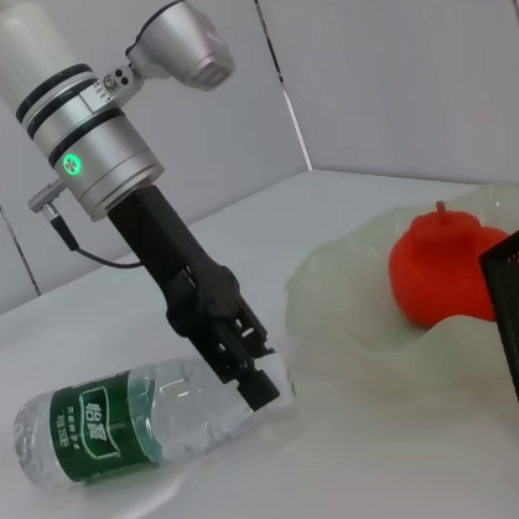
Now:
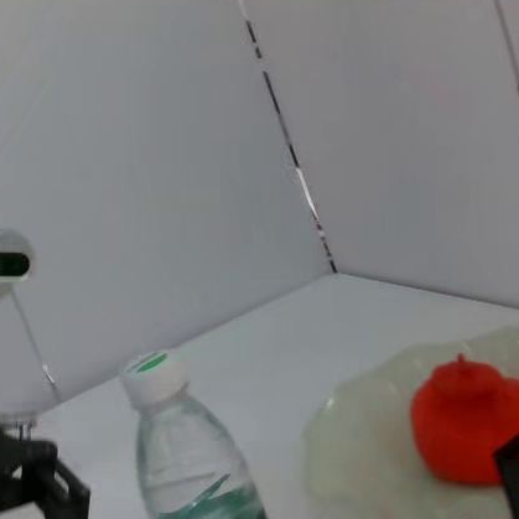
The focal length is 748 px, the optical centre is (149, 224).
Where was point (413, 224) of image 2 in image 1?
[390, 111]
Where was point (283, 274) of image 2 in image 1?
[260, 171]
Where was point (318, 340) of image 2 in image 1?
[296, 225]
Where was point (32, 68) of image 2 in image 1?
out of view
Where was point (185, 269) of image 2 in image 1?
[163, 164]
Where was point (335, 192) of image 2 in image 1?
[313, 86]
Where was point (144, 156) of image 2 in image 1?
[123, 48]
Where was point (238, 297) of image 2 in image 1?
[215, 193]
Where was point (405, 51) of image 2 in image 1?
out of view
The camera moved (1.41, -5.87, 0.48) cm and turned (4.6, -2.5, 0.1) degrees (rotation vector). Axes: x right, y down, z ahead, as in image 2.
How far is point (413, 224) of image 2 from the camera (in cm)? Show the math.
In image 1: (390, 111)
Lens distortion: small
With the camera's turn undone = (390, 111) rotated by (-4.6, 2.5, -0.1) degrees = (424, 170)
Disparity in y = 170 − 224 = -54 px
Pixels from centre = 170 − 224 = -54 px
Depth = (focal length × move down − pixels from centre × move ahead) ÷ disparity = (748 × (-5.87) − (-54) × 0.48) ÷ (-54) = (-4390.76 − (-25.92)) ÷ (-54) = -4364.84 ÷ (-54) = 80.8 cm
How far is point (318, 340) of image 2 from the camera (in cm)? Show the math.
In image 1: (296, 225)
Lens distortion: small
With the camera's turn undone = (296, 225) rotated by (-4.6, 2.5, -0.1) degrees = (331, 285)
Disparity in y = 285 − 340 = -55 px
Pixels from centre = 285 − 224 = 61 px
Depth = (focal length × move down − pixels from centre × move ahead) ÷ disparity = (748 × (-5.87) − 61 × 0.48) ÷ (-55) = (-4390.76 − 29.28) ÷ (-55) = -4420.04 ÷ (-55) = 80.4 cm
